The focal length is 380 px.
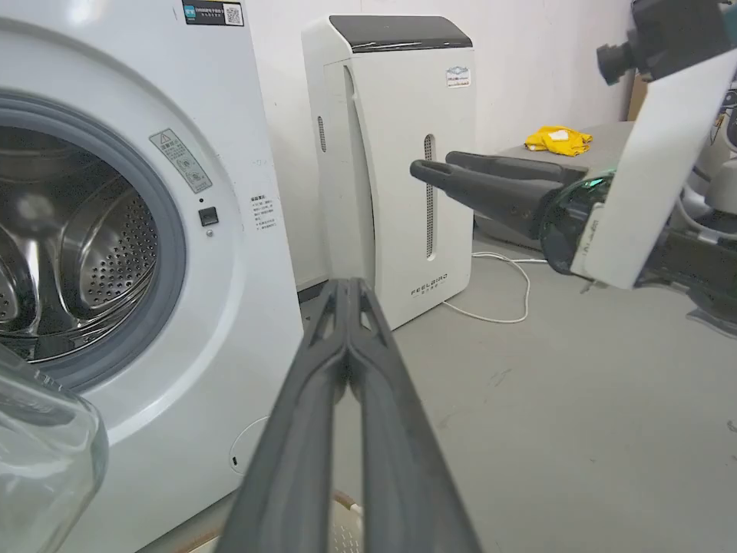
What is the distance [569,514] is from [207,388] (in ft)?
1.89

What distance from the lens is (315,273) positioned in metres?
1.22

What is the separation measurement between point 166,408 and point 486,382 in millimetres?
632

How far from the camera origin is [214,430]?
568 millimetres

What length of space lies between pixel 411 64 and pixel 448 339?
2.118 ft

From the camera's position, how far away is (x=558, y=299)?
1.11 metres

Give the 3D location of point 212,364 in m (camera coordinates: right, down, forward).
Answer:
(-0.222, 0.125, 0.525)

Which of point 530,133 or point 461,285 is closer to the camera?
point 461,285

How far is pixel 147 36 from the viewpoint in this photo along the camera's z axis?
356 millimetres

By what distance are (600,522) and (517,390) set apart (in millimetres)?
281

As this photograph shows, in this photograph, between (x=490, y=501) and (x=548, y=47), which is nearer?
(x=490, y=501)

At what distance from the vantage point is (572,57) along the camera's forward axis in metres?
1.66

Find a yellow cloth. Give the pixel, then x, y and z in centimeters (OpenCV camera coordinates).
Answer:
(558, 140), at (69.4, -50.0, 137.3)

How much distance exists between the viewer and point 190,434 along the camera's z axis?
544 millimetres

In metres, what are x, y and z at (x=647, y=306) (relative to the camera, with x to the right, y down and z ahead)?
(0.779, 0.083, 1.057)

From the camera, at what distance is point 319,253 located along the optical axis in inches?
47.11

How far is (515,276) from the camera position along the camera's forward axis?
4.093 feet

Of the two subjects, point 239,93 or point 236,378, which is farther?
point 236,378
